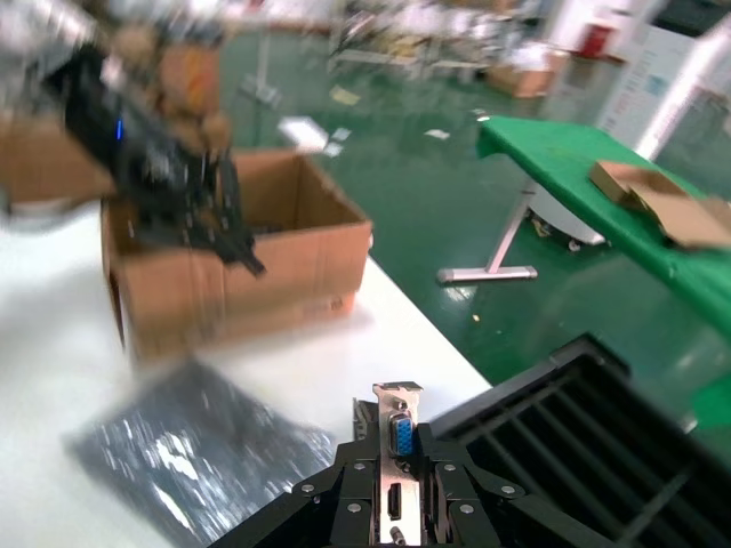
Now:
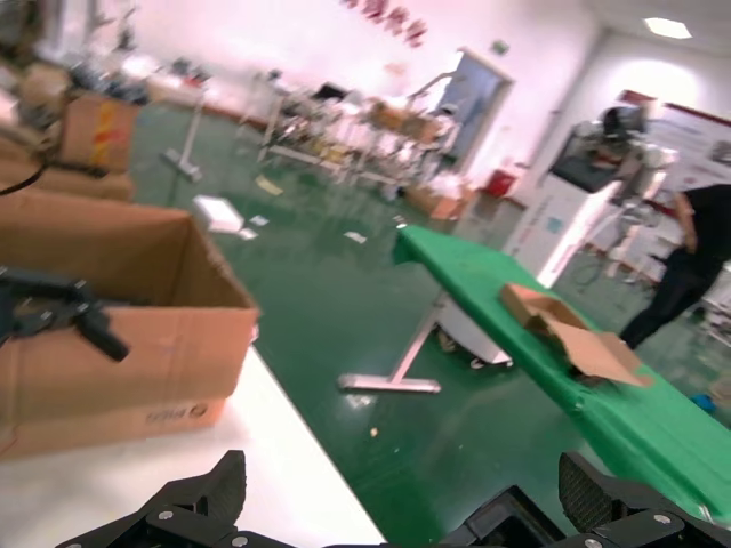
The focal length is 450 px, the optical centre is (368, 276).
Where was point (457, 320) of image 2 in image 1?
[549, 205]
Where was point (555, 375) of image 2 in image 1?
[649, 247]
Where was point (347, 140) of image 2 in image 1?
[416, 28]
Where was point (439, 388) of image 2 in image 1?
[535, 273]
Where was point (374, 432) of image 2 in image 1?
[476, 318]
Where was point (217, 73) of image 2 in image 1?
out of view
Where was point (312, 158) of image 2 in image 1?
[382, 56]
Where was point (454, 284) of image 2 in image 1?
[540, 171]
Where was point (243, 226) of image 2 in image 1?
[328, 142]
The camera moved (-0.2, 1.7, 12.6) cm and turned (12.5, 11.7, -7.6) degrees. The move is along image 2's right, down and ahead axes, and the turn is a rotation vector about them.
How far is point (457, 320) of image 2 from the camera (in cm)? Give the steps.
In image 1: (549, 205)
Lens distortion: small
Without the rotation = (549, 205) rotated by (-12.5, -11.7, 7.6) degrees = (449, 322)
Parallax in x = 449 − 457 = -8 px, too small to triangulate
Depth ≈ 238.0 cm
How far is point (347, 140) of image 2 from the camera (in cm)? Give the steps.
In image 1: (416, 28)
Lens distortion: small
Without the rotation = (416, 28) rotated by (-12.5, -11.7, 7.6) degrees = (347, 147)
Parallax in y = 147 − 140 = 7 px, too small to triangulate
Depth ≈ 522.5 cm
